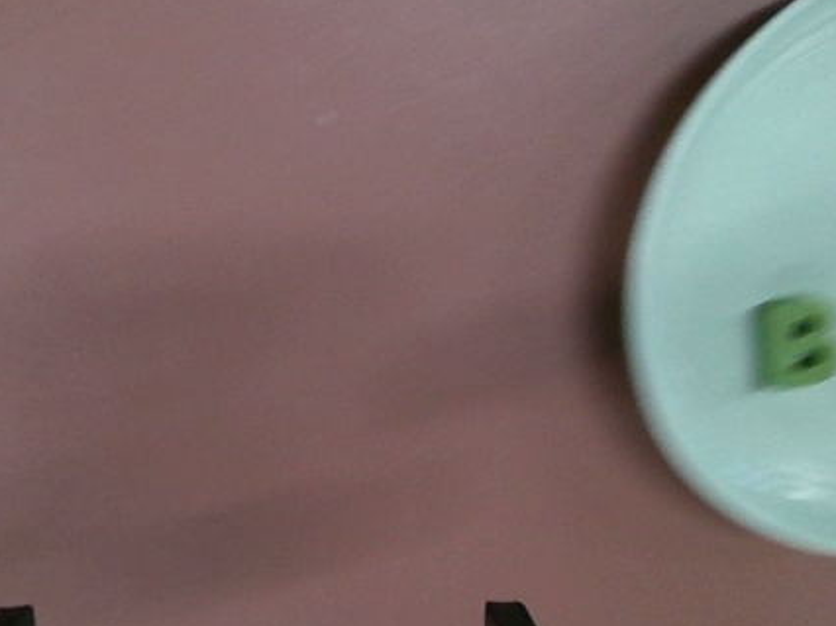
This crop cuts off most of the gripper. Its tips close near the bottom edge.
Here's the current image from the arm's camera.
> How far do the fingertips need to slide left or right to match up with the green letter located at <801, 356> (millimetres)? A rough figure will do. Say it as you would aloud.
One hundred eighty millimetres right.
> Suppose you drive the end effector forward by 200 millimetres. Would you still come up short of the green letter located at <801, 356>? True or false?
False.
> how far is the pale green plate located at <791, 185> in front of gripper along the direction its pointing
Give it in millimetres. A rough figure will do. Say it as you would aloud.
Ninety-four millimetres.
> For the hand to aim right at the pale green plate located at <791, 185>, up or down according to its camera?
Up.
> Looking through the wrist camera, do I go up or down to face the green letter located at <801, 356> head-on?
Up.
> to reach the pale green plate located at <791, 185> do the jaws go right? True or false?
True.
